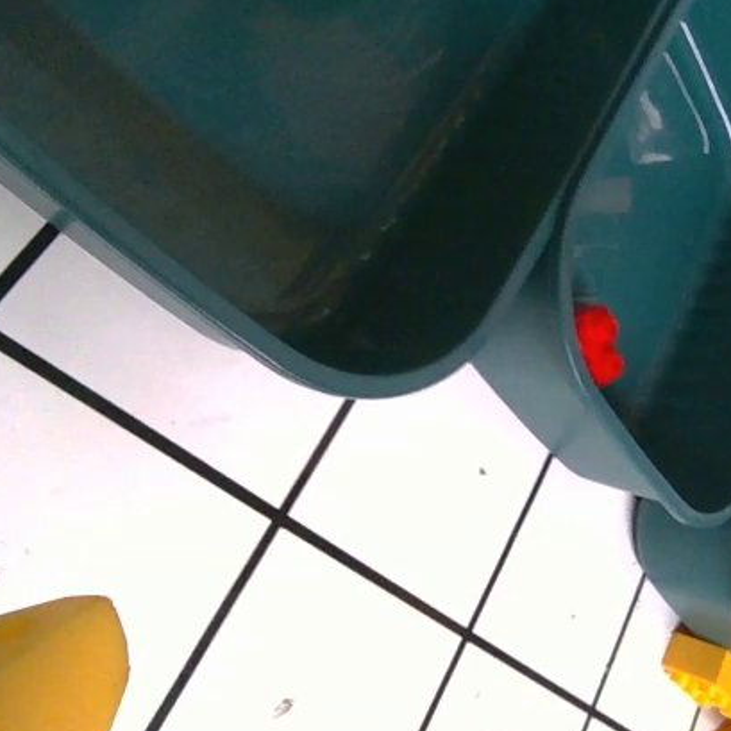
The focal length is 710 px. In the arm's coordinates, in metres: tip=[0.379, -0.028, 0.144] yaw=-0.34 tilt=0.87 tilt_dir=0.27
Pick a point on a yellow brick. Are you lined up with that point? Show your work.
Yellow brick: pixel (712, 676)
Spot straight below the gripper: (125, 498)
Gap right in the image ≈ 0.269 m
Gap up in the image ≈ -0.120 m
Image right, in the arm's axes = (cos(yaw), sin(yaw)) = (cos(-0.34), sin(-0.34)) = (0.943, -0.333)
Image up, in the arm's axes = (-sin(yaw), cos(yaw)) = (0.333, 0.943)
Move = gap right × image right + gap up × image up = 0.269 × (0.943, -0.333) + (-0.120) × (0.333, 0.943) = (0.214, -0.203) m
Goal = tip + move = (0.379, -0.028) + (0.214, -0.203) = (0.593, -0.231) m
Distance to move = √(0.214² + (-0.203)²) = 0.295 m
Lined up (within 0.02 m)? 0.295 ≥ 0.02, so no
